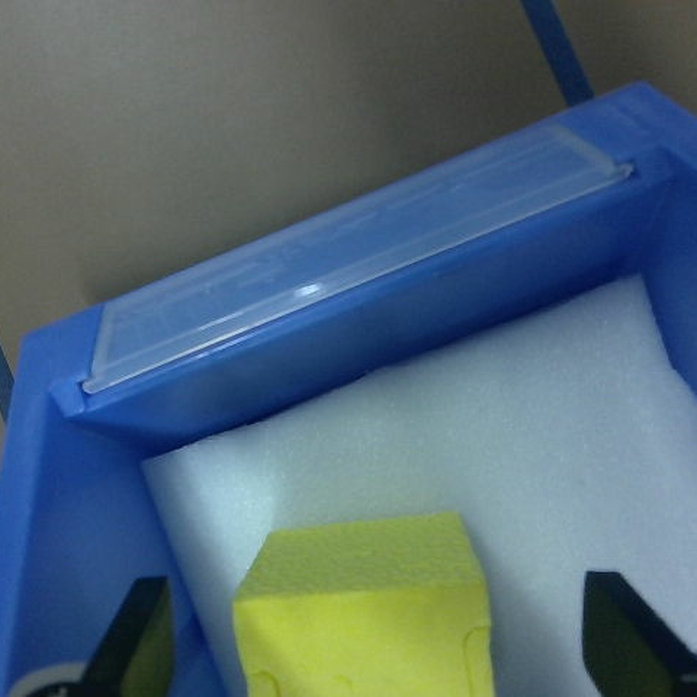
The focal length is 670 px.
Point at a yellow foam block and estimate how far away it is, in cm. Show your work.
Location: (369, 609)
Endpoints: (234, 614), (487, 604)
Apparent size = √((487 − 234)² + (614 − 604)²) = 253 px
True size ≈ 6.0 cm
Distance = focal length × true size ÷ apparent size = 670 × 6.0 ÷ 253 = 15.9 cm
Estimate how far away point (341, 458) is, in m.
0.220
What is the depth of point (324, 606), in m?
0.157
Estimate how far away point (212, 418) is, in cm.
21.7
